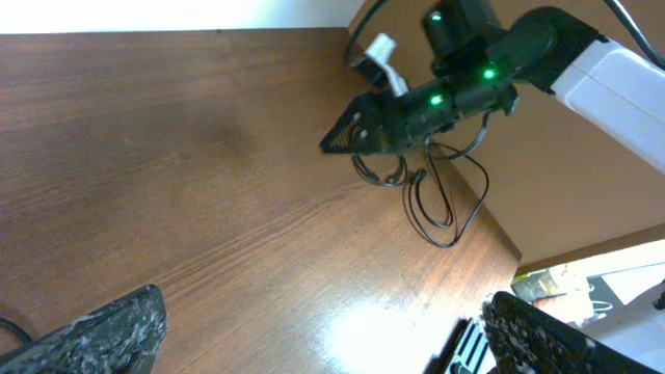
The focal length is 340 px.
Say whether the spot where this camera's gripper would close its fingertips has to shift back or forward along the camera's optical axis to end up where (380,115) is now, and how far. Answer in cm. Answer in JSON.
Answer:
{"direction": "forward", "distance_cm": 27.4}

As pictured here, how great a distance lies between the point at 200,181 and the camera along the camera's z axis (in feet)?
1.601

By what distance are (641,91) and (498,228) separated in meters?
0.673

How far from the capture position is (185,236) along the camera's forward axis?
437mm

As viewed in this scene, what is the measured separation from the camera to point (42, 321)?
0.323 metres

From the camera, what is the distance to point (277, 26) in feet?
2.569

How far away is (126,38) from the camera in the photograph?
54.0 cm

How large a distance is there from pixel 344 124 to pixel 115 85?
13.97 inches

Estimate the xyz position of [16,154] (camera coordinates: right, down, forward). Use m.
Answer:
(-0.361, -0.038, 0.380)

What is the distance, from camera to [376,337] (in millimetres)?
520

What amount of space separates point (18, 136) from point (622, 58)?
2.020 feet

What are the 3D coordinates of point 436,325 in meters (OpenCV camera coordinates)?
(0.185, 0.246, 0.598)

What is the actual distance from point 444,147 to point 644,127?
65.5cm

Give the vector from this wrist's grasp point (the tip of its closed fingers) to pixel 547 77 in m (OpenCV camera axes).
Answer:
(0.195, -0.134, 0.208)

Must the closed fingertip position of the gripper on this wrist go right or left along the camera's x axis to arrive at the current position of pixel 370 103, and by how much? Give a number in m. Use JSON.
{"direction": "right", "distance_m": 0.041}

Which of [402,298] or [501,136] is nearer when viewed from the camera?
[402,298]

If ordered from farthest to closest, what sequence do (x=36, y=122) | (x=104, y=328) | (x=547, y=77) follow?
(x=36, y=122), (x=547, y=77), (x=104, y=328)

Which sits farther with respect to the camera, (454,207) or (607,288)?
(607,288)

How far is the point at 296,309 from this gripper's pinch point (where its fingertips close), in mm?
402

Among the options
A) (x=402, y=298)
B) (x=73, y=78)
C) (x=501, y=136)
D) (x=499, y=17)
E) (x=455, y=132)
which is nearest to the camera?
(x=73, y=78)

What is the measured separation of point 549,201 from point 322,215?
580mm

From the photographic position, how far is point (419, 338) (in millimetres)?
563

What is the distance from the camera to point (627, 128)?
0.907 feet

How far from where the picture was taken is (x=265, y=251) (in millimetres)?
488

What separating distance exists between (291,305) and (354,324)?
0.107 m

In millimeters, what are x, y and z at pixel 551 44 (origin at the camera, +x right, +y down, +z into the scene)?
(193, -127, 295)

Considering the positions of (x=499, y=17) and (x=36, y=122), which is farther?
(x=499, y=17)
